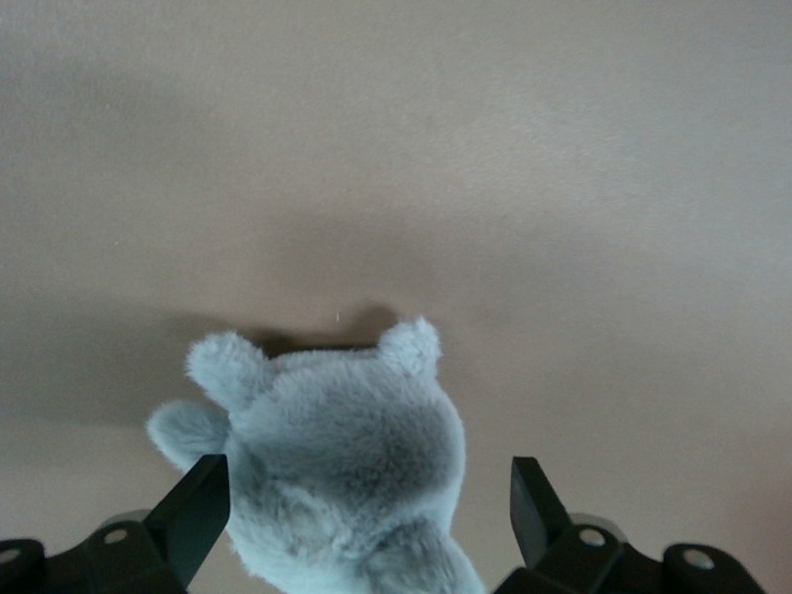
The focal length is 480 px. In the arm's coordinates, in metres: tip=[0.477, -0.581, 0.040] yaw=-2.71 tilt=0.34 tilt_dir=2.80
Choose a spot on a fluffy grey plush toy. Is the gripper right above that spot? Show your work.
Fluffy grey plush toy: pixel (348, 446)
Where the gripper would land: (369, 483)
Gap right in the picture ≈ -0.007 m
Gap up in the picture ≈ 0.022 m
Picture right, in the arm's axes = (cos(yaw), sin(yaw)) = (cos(-2.71), sin(-2.71)) = (-0.908, -0.418)
Picture up, in the arm's axes = (-sin(yaw), cos(yaw)) = (0.418, -0.908)
Move = gap right · picture right + gap up · picture up = -0.007 · (-0.908, -0.418) + 0.022 · (0.418, -0.908) = (0.016, -0.017) m
Target = tip + move = (0.477, -0.581) + (0.016, -0.017) = (0.493, -0.598) m
Length of the move = √(0.016² + (-0.017)²) = 0.023 m
Lined up (within 0.02 m)? 0.023 ≥ 0.02, so no
